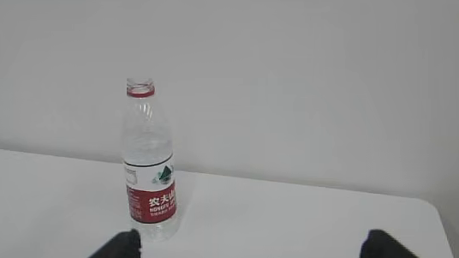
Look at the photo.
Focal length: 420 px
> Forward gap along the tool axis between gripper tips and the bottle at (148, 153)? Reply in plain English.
About 36.8 centimetres.
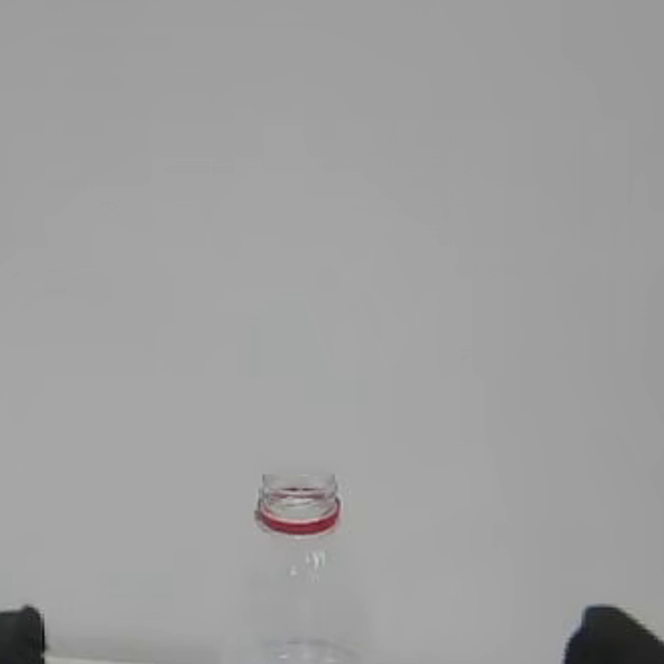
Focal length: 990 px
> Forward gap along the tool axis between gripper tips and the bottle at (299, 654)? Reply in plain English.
About 21.0 centimetres.
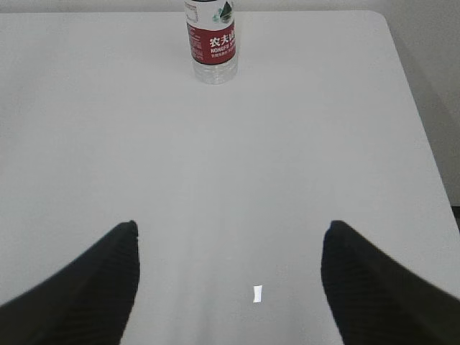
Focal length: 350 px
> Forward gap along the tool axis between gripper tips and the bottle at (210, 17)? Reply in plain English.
About 35.7 centimetres.
